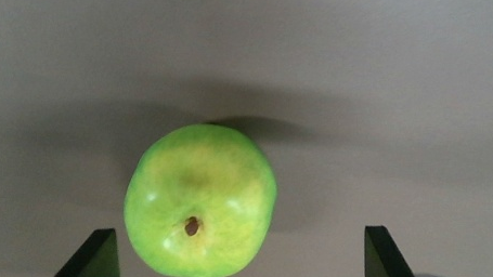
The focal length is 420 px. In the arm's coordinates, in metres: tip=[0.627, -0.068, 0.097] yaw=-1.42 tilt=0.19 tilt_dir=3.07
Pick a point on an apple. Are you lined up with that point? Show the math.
Apple: pixel (199, 199)
Spot straight below the gripper: (251, 168)
Gap right in the image: about -0.025 m
Gap up in the image: about -0.008 m
Image right, in the arm's axes = (cos(yaw), sin(yaw)) = (cos(-1.42), sin(-1.42)) = (0.150, -0.989)
Image up, in the arm's axes = (-sin(yaw), cos(yaw)) = (0.989, 0.150)
Move = gap right * image right + gap up * image up = -0.025 * (0.150, -0.989) + (-0.008) * (0.989, 0.150) = (-0.012, 0.024) m
New position = tip + move = (0.627, -0.068) + (-0.012, 0.024) = (0.615, -0.044) m
Distance to move = sqrt((-0.012)^2 + 0.024^2) = 0.027 m
Lined up (within 0.02 m)? 0.027 >= 0.02, so no
